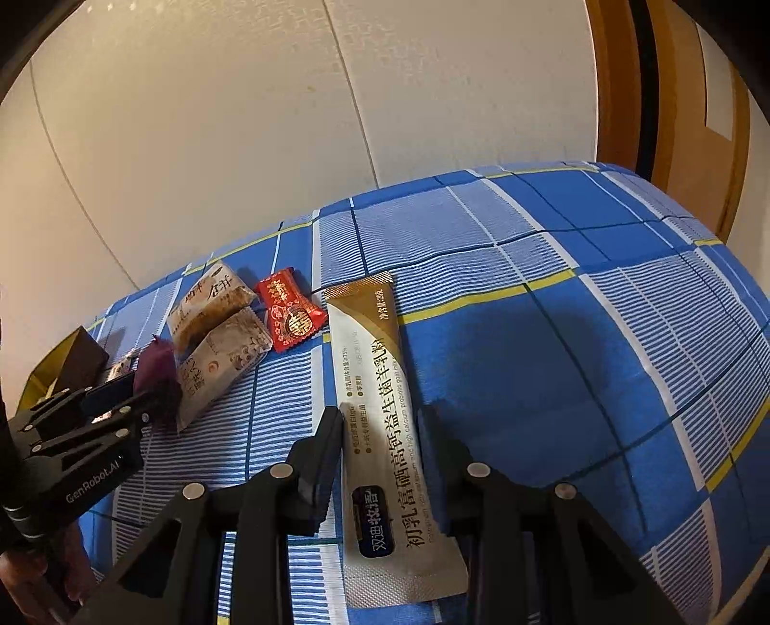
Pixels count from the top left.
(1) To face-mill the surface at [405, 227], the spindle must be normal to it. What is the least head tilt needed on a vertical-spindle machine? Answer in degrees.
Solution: 0
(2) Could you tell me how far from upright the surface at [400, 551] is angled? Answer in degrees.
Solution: 83
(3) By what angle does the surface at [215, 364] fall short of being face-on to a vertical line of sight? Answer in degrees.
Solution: 12
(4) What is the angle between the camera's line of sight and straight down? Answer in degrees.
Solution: 44
